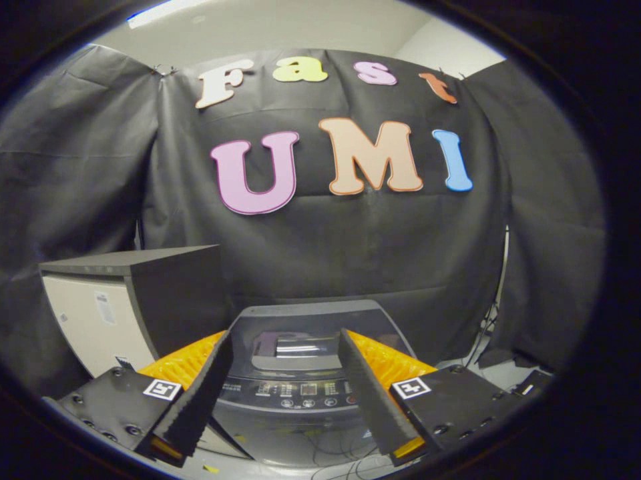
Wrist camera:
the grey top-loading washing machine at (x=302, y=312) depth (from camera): 48 centimeters.
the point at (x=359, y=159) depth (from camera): 64 centimeters.
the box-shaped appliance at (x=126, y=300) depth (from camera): 17 centimeters.
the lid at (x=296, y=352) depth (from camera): 33 centimeters.
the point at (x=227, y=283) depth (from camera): 65 centimeters.
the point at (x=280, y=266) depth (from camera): 66 centimeters.
